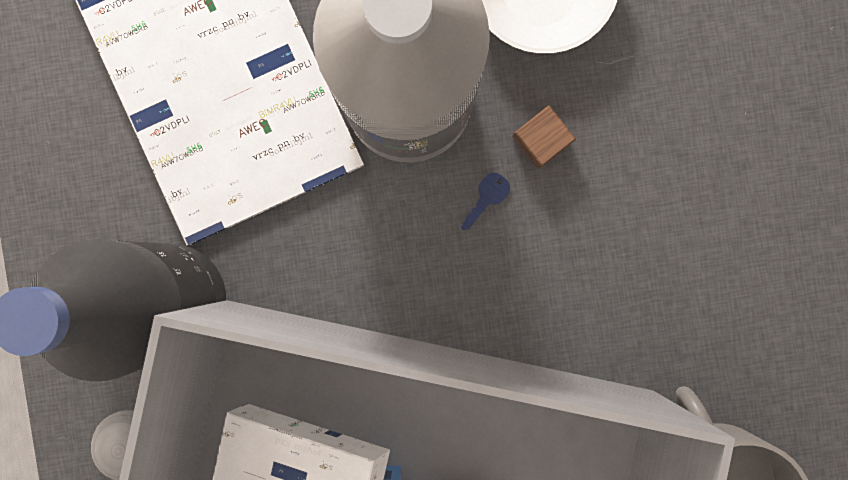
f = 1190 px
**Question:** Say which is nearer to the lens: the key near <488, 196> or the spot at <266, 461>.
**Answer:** The spot at <266, 461> sits closer.

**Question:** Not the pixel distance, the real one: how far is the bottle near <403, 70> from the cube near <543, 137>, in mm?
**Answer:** 258mm or so.

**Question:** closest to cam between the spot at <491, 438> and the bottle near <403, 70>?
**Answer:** It's the bottle near <403, 70>.

